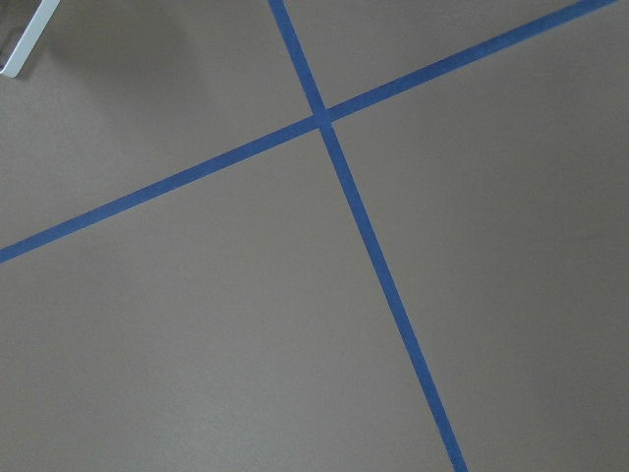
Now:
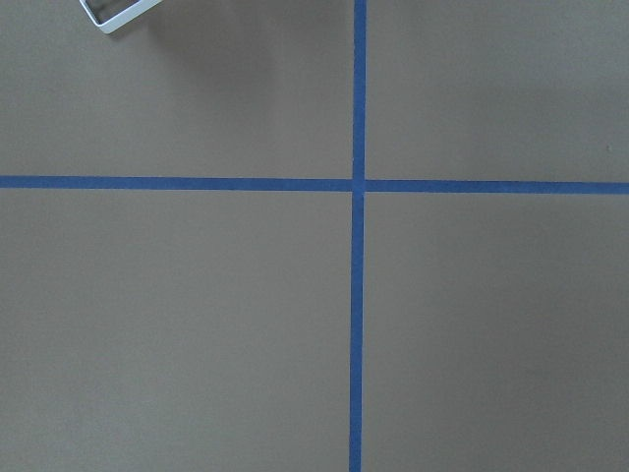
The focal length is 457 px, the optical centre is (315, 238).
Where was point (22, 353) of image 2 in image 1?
[78, 410]
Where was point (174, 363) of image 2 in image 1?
[218, 366]
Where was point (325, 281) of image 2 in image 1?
[330, 230]
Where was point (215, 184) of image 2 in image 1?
[181, 179]
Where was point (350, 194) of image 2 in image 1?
[317, 131]
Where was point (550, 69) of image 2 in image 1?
out of view
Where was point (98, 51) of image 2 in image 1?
[15, 97]
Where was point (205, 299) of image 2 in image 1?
[221, 295]
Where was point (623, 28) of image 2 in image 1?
out of view
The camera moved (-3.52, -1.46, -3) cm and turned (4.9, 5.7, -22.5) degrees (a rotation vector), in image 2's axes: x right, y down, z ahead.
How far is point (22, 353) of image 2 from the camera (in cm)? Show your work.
Match in image 1: (78, 410)
Lens distortion: small
Without the rotation = (78, 410) rotated by (-4.9, -5.7, 22.5) degrees = (-52, 343)
Disparity in x = -52 - 22 = -74 px
Pixels from centre = -52 - 315 = -367 px
Depth = (focal length * move right - pixels from centre * move ahead) / disparity = (457 * (-3.52) - (-367) * (-3)) / (-74) = (-1608.64 - 1101) / (-74) = -2709.64 / (-74) = 36.6 cm
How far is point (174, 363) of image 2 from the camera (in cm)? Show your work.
Match in image 1: (218, 366)
Lens distortion: small
Without the rotation = (218, 366) rotated by (-4.9, -5.7, 22.5) degrees = (115, 354)
Disparity in x = 115 - 174 = -59 px
Pixels from centre = 115 - 315 = -200 px
Depth = (focal length * move right - pixels from centre * move ahead) / disparity = (457 * (-3.52) - (-200) * (-3)) / (-59) = (-1608.64 - 600) / (-59) = -2208.64 / (-59) = 37.4 cm
